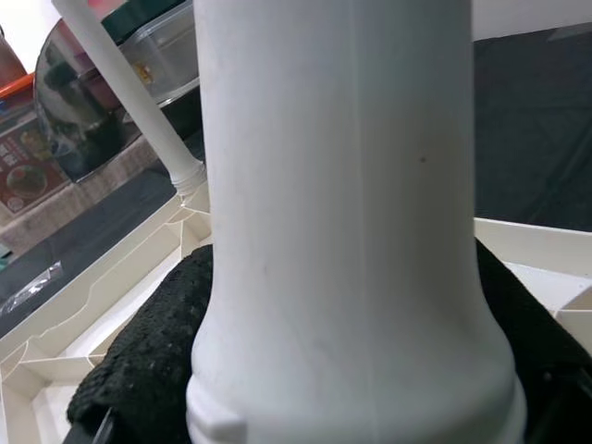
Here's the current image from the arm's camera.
**What depth does the camera see the smooth white plastic leg at x=341, y=230 at? Use centimeters. Roughly is fine. Answer in a sentence.**
The smooth white plastic leg at x=341, y=230 appears at a camera distance of 6 cm.

**What depth does the camera see the surface at x=172, y=157 at? Use centimeters. Roughly is fine. Answer in a sentence.**
The surface at x=172, y=157 appears at a camera distance of 48 cm.

**What depth does the camera see the surface at x=115, y=297 at? Use centimeters. Roughly is fine. Answer in a sentence.**
The surface at x=115, y=297 appears at a camera distance of 41 cm.

**What depth does the camera see the surface at x=277, y=16 at? Use centimeters. Roughly is fine. Answer in a sentence.**
The surface at x=277, y=16 appears at a camera distance of 6 cm.

